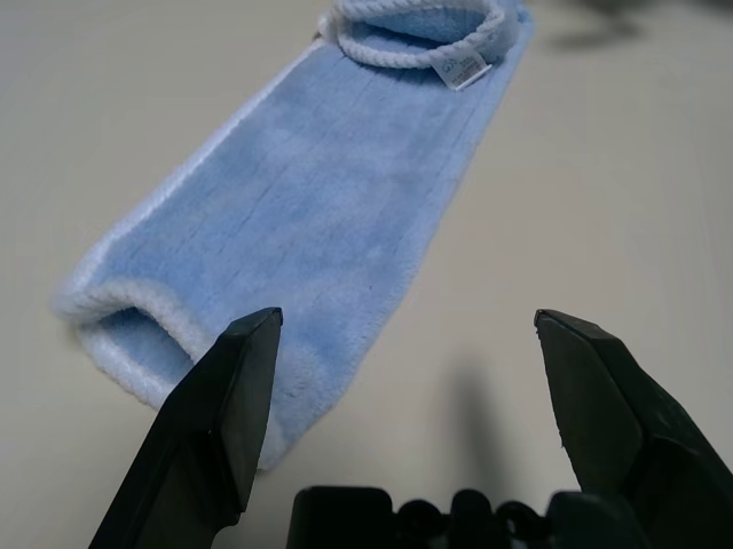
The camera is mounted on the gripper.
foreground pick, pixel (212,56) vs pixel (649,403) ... pixel (649,403)
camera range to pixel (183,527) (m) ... 0.07
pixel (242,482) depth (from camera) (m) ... 0.09
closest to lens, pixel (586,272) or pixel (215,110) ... pixel (586,272)
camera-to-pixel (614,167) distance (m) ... 0.25
